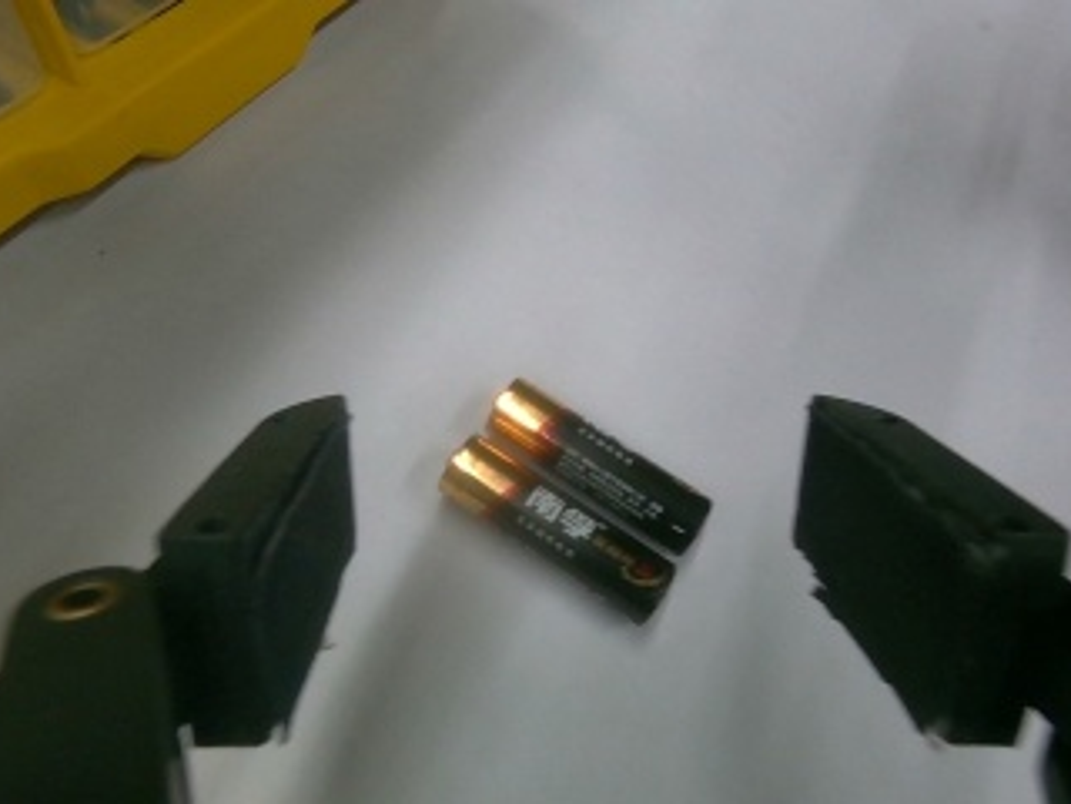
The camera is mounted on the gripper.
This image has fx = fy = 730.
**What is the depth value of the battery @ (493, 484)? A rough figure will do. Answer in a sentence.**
From where the picture was taken, the battery @ (493, 484) is about 15cm away.

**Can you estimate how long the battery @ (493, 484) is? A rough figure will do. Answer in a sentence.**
In real life, the battery @ (493, 484) is about 5cm long.

